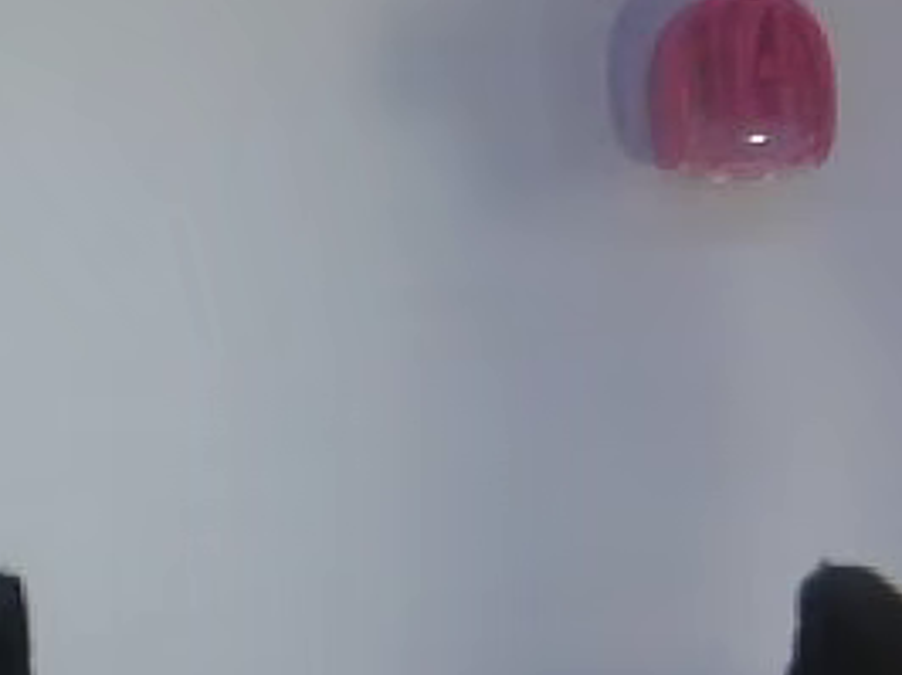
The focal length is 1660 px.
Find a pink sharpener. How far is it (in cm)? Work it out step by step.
Location: (744, 100)
Endpoints: (649, 81), (832, 81)
Apparent size = 832 - 649 = 183 px
True size ≈ 3.8 cm
Distance from the camera = focal length * true size / apparent size = 1660 * 3.8 / 183 = 34.5 cm
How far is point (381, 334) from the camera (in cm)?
34.9
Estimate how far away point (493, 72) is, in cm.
35.6
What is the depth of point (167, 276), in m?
0.342
